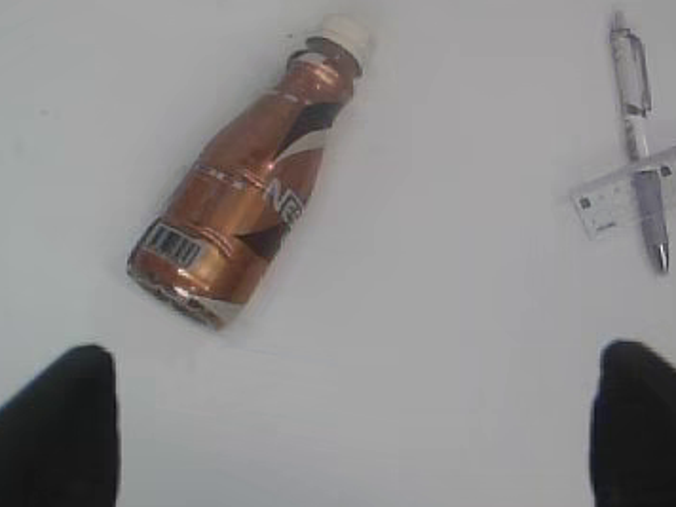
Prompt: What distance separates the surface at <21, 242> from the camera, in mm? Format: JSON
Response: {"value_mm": 460}

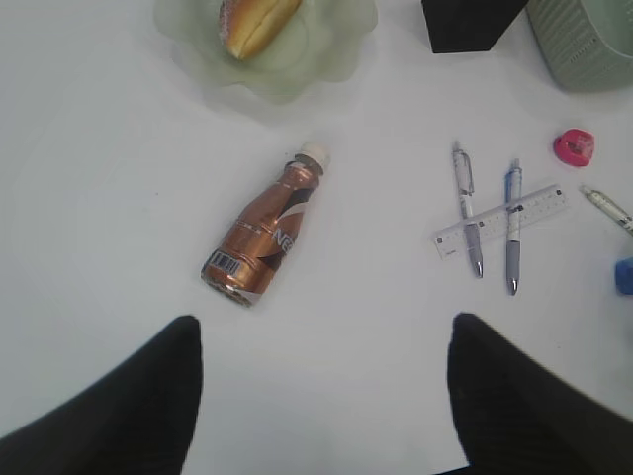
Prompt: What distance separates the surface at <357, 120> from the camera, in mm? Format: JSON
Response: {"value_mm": 525}

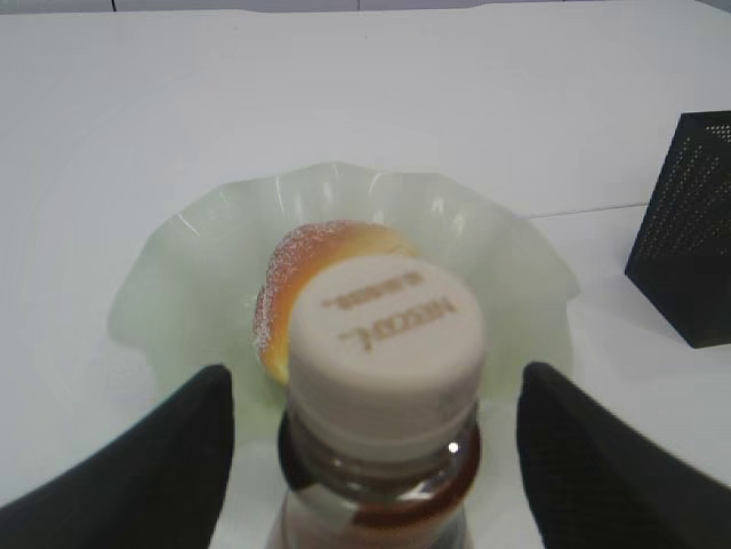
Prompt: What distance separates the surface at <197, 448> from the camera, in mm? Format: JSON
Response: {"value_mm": 97}

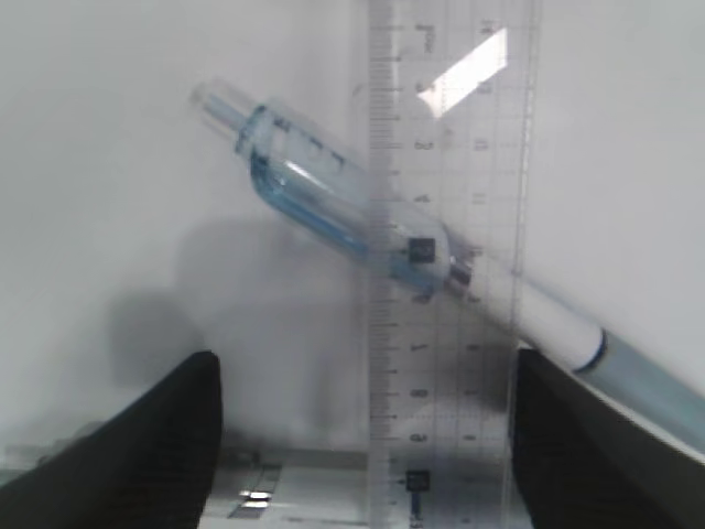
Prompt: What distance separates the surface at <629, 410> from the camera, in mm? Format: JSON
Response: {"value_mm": 116}

